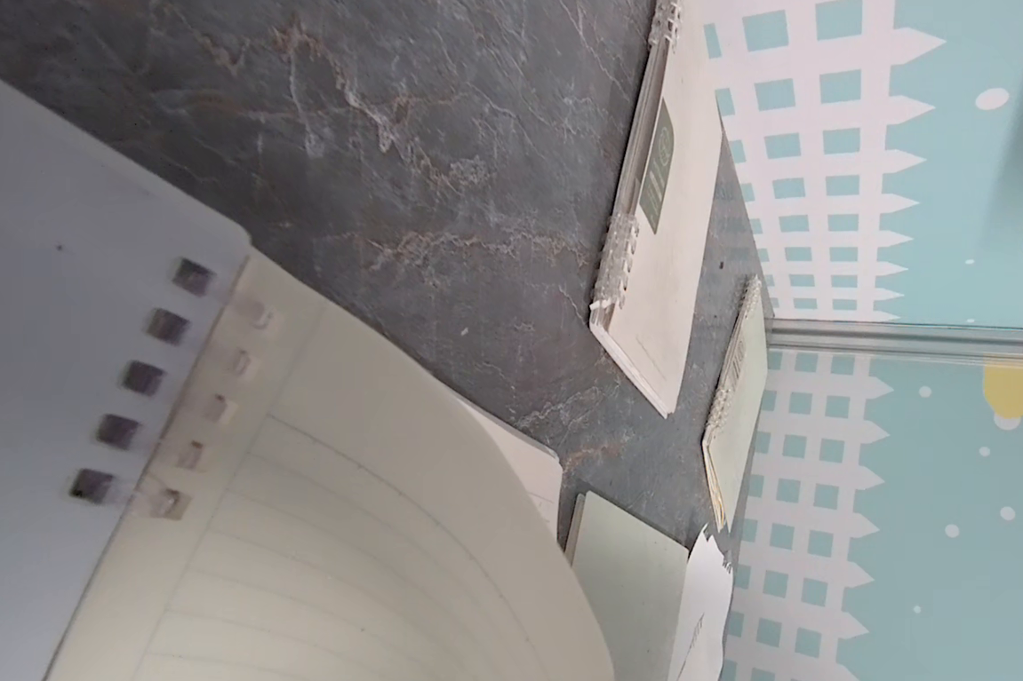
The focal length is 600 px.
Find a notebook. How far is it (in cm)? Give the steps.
Pixel: (659, 224)
Edge pixels: (631, 378), (693, 3)
Size in the image = √((693 − 631)² + (378 − 3)²) = 380 px
Physical size ≈ 21.5 cm
Distance = focal length × physical size / size in the image = 600 × 21.5 / 380 = 33.9 cm
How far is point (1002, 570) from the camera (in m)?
0.710
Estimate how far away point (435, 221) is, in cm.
19.4
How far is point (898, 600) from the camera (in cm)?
74.2
